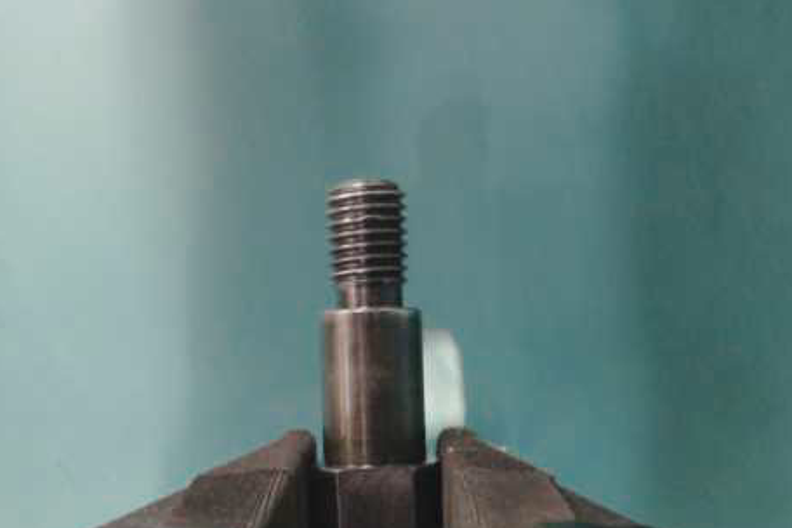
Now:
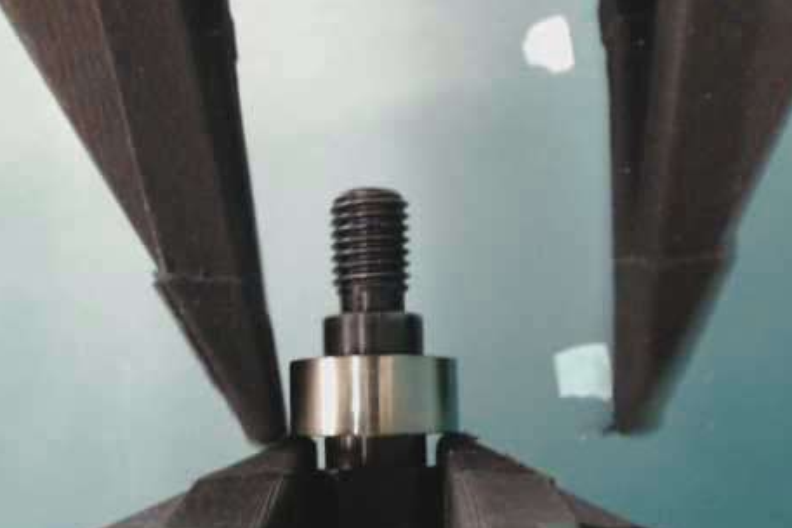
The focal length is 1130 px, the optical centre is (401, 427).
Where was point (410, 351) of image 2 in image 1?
on the gripper
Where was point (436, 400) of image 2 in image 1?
moved
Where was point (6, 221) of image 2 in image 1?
out of view
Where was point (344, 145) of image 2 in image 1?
out of view
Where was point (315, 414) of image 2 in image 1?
moved
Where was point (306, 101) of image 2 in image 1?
out of view
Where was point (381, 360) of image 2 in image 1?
moved
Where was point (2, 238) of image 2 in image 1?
out of view
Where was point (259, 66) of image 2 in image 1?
out of view
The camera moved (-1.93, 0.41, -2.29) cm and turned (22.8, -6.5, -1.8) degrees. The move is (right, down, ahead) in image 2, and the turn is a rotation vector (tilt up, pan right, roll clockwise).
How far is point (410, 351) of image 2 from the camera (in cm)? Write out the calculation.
Same point in image 1: it moves with the camera, so can't triangulate
Depth ≈ 15.8 cm
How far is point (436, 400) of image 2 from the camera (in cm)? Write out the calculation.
Same point in image 1: it moved, so can't triangulate
Depth ≈ 15.7 cm
